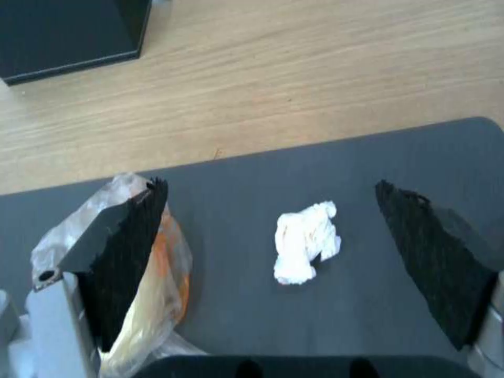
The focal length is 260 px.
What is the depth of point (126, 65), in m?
0.352
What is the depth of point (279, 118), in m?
0.275
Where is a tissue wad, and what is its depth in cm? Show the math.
Position in the image: (306, 243)
Edges: (274, 242), (340, 242)
Size in the image = 340 − 274 = 66 px
Actual size ≈ 4.9 cm
Distance from the camera = focal length × actual size ÷ size in the image = 260 × 4.9 ÷ 66 = 19.3 cm
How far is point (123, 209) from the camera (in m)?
0.093
